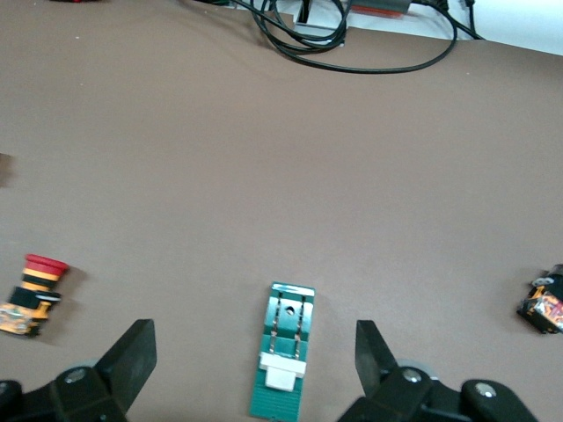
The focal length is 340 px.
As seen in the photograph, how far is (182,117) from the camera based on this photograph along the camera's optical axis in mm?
442

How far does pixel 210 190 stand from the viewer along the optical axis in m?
0.40

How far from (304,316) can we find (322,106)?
0.28 metres

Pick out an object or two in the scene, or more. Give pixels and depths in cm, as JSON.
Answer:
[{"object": "load switch", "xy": [283, 360], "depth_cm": 30.6}]

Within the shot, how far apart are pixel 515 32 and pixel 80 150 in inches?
25.03

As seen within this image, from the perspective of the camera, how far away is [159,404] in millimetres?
320

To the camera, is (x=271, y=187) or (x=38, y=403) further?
(x=271, y=187)

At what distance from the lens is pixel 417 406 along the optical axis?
0.09m

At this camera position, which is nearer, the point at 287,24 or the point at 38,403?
the point at 38,403

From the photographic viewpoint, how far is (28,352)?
0.34m

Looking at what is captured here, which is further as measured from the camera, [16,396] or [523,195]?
[523,195]

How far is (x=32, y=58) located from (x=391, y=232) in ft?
1.77

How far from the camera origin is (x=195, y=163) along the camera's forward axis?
16.40 inches

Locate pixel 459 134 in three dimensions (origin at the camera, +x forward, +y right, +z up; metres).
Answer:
(0.436, 0.226, 0.104)

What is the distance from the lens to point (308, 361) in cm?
33.5

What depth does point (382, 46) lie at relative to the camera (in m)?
0.49

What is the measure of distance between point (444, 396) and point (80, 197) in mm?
420

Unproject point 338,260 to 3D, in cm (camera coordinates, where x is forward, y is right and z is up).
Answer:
(37.4, 5.9, -5.0)
